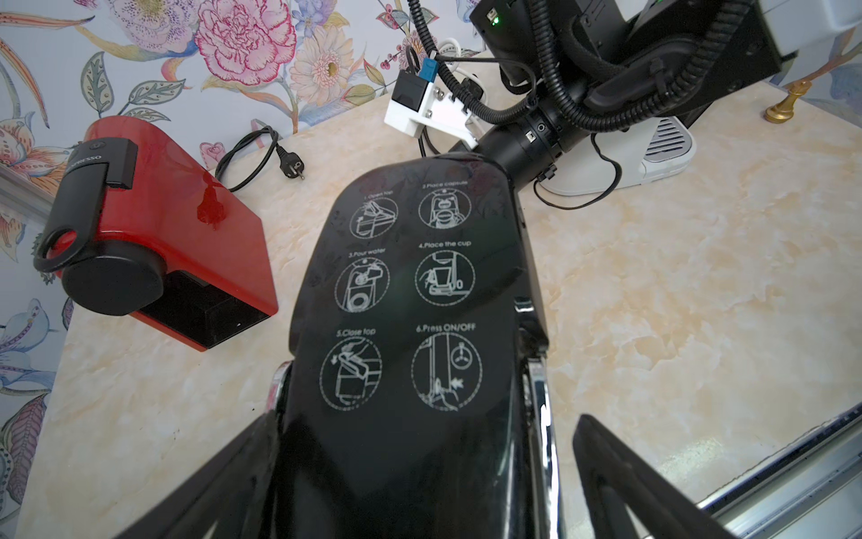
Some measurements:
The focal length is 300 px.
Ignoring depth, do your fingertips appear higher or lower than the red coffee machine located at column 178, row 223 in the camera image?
lower

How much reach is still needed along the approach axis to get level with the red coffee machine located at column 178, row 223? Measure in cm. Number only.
22.1

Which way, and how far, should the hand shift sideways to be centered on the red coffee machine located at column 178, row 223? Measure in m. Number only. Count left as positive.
0.246

